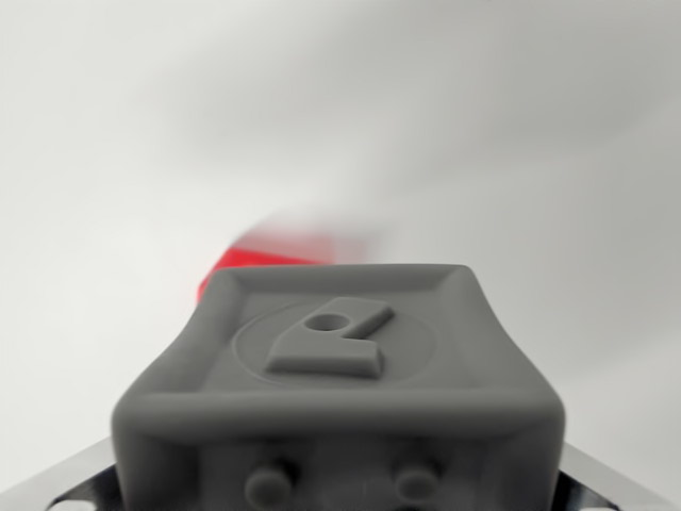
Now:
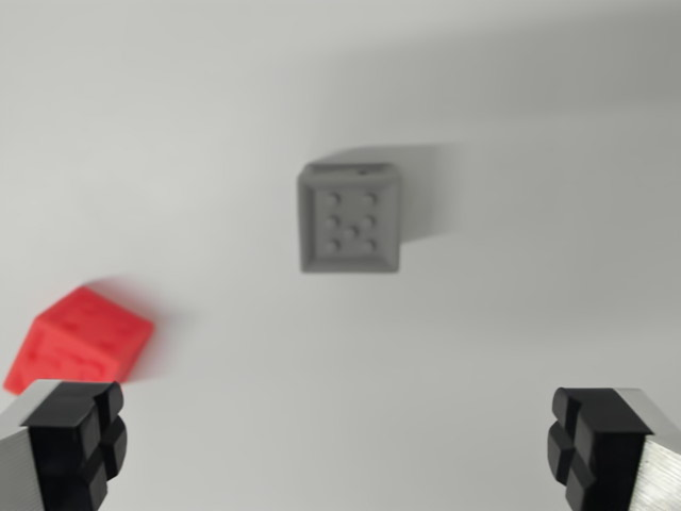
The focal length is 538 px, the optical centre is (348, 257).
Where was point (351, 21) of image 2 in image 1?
out of view
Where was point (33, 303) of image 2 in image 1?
[179, 294]
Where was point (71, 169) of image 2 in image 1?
[164, 93]
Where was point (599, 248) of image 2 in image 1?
out of view
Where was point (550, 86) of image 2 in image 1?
out of view
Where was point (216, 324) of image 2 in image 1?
[413, 234]
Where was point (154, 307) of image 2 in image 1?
[327, 241]
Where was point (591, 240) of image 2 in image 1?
out of view
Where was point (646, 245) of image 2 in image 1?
out of view
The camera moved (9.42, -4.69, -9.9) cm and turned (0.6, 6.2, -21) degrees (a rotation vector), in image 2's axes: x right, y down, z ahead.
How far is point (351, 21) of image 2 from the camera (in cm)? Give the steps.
Same point in image 1: out of view, so can't triangulate
Depth by eye ≈ 30.8 cm
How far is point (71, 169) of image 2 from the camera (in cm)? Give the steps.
Same point in image 1: (164, 93)
Lens distortion: small
With the camera's turn undone = (164, 93) rotated by (-0.6, -6.2, 21) degrees = (172, 25)
Parallax in y = 25 - 169 = -144 px
Pixels from centre = 25 - 257 = -232 px
Depth = (focal length · move down - pixels from centre · move ahead) / parallax = (538 · (-4.69) - (-232) · (-9.9)) / (-144) = (-2523.22 - 2296.8) / (-144) = -4820.02 / (-144) = 33.5 cm
